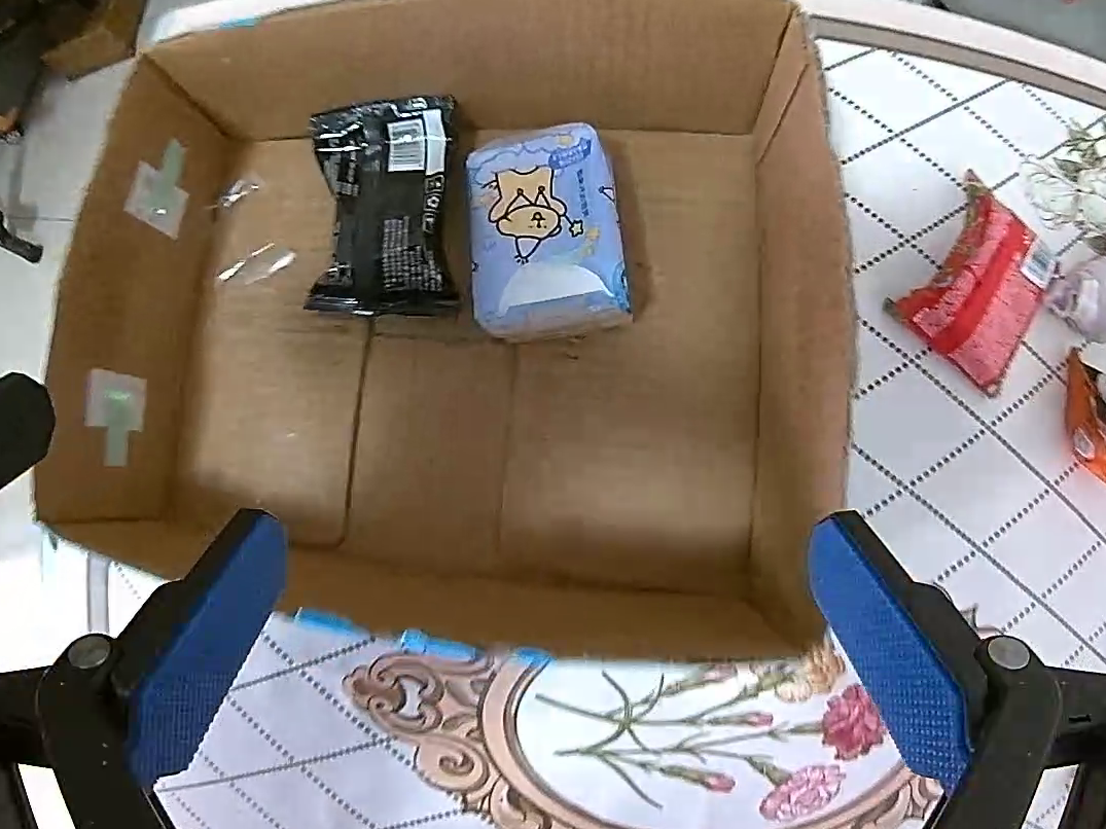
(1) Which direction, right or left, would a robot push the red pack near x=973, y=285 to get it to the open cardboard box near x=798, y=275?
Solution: left
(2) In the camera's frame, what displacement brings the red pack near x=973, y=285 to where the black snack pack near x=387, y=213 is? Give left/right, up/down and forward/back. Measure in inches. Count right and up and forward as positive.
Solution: -11.6, 1.4, 1.6
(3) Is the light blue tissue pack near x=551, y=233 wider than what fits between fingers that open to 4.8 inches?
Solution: No
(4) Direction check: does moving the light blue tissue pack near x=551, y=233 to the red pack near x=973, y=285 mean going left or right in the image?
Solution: right
